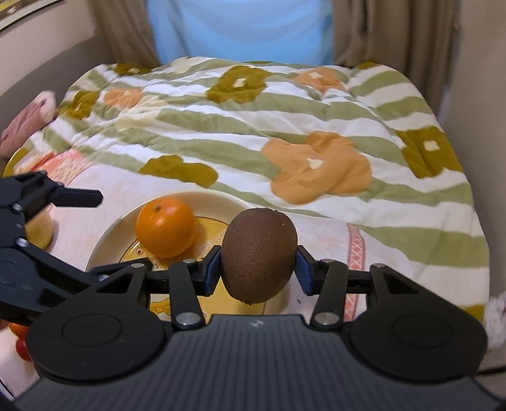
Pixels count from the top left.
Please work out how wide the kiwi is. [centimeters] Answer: ~4.0 cm
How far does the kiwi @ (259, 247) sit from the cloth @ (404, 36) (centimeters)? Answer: ~113.5 cm
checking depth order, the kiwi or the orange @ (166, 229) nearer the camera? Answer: The kiwi
